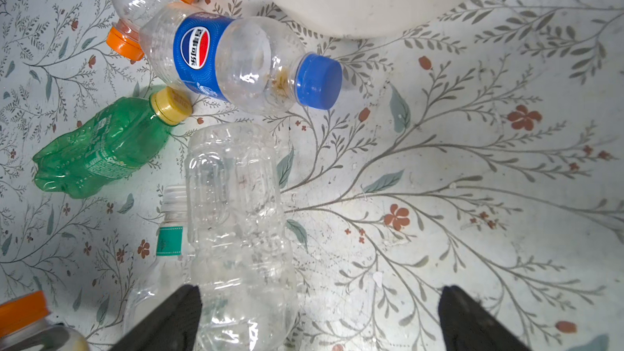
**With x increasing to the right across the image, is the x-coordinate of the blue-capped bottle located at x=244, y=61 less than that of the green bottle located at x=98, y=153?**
no

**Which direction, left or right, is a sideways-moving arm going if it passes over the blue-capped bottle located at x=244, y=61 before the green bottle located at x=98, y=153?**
left

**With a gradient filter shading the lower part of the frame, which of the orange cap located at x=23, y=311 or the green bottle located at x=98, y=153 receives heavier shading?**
the orange cap

